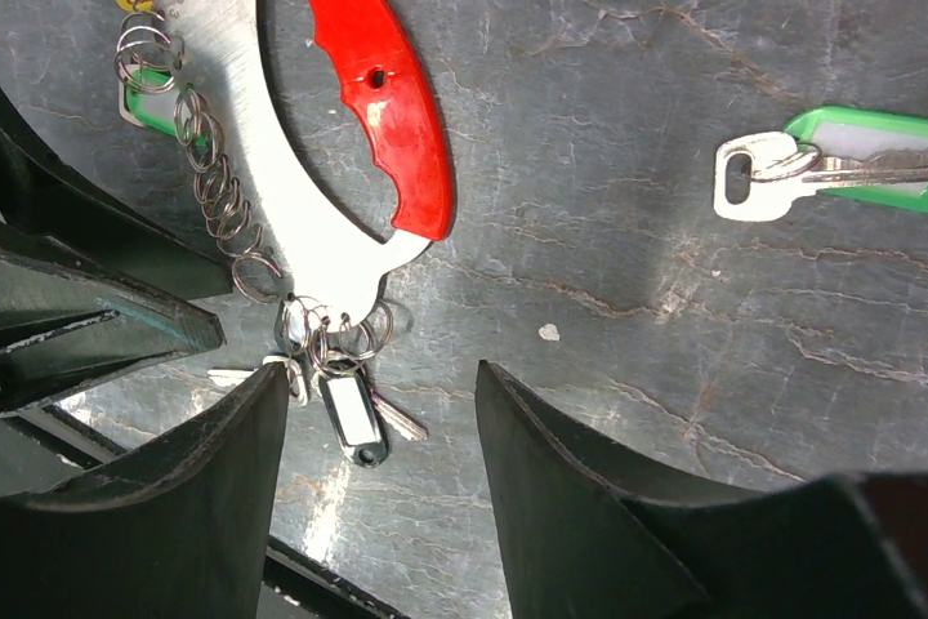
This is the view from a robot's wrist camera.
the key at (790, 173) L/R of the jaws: right
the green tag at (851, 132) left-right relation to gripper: right
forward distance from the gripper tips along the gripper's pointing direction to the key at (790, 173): 0.038 m
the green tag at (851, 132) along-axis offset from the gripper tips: 0.049 m
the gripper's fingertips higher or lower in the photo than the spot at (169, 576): higher
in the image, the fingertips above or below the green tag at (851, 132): below
